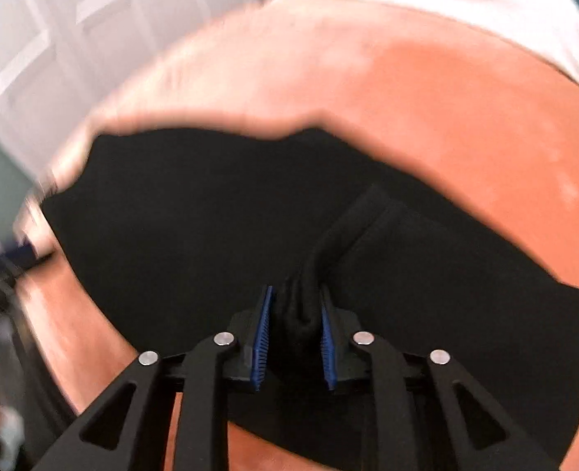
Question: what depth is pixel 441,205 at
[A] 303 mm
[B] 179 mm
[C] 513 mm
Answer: B

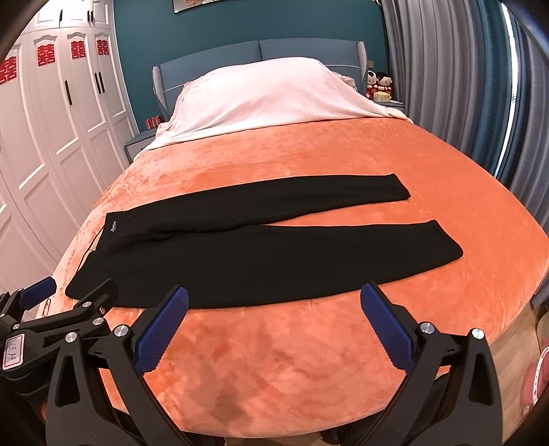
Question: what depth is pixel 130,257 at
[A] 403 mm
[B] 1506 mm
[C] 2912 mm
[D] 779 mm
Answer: A

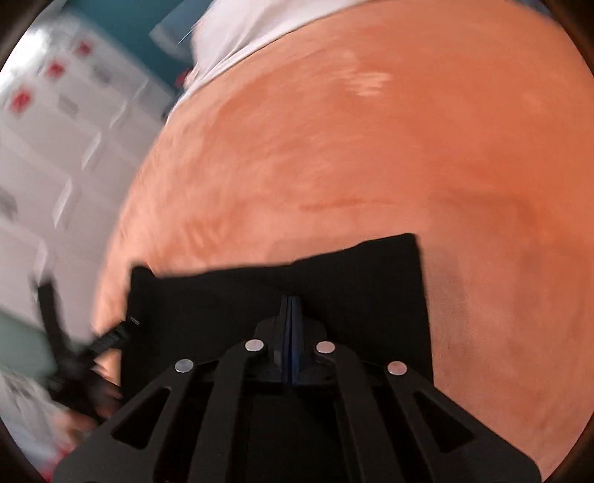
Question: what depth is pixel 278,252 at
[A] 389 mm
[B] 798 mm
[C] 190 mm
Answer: C

